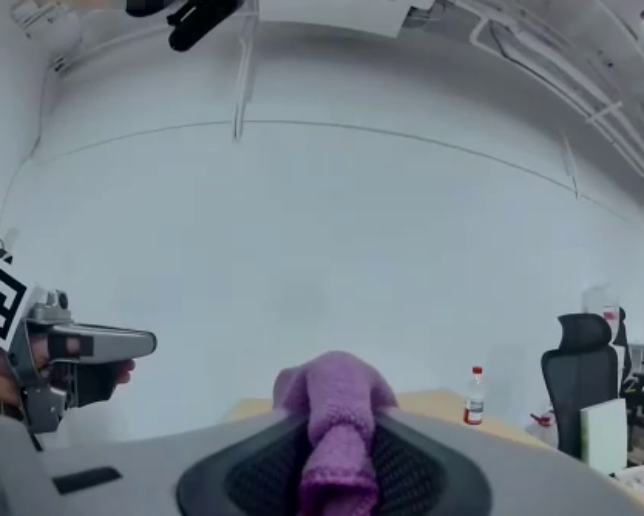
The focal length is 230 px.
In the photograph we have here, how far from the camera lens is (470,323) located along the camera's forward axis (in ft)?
3.486

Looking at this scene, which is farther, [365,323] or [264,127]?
[264,127]

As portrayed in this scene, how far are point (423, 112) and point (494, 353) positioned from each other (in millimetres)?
1513

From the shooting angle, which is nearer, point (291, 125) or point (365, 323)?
point (365, 323)

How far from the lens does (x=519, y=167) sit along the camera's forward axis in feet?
4.280

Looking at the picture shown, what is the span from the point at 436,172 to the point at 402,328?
888 millimetres

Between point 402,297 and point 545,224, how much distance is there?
1.266m

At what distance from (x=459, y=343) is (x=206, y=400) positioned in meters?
1.300

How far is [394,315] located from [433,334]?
0.233 m

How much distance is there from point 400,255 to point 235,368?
3.112ft

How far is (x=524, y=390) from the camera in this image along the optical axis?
39.44 inches

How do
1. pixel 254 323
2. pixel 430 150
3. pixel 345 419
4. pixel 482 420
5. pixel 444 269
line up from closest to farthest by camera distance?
1. pixel 345 419
2. pixel 482 420
3. pixel 254 323
4. pixel 444 269
5. pixel 430 150

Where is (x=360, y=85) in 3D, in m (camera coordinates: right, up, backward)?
(0.223, 1.078, -1.302)

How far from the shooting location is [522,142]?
4.474ft

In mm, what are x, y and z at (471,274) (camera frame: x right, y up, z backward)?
(808, -68, -1117)

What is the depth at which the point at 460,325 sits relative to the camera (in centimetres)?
105.8

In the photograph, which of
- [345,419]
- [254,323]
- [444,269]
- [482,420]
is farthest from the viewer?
[444,269]

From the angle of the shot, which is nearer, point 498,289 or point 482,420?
point 482,420

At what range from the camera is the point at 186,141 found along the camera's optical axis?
1.162m

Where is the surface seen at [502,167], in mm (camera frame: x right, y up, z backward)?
(1181, 644, -1284)

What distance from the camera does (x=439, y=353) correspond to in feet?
3.350

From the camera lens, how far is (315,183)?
3.768ft

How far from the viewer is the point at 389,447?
65 millimetres
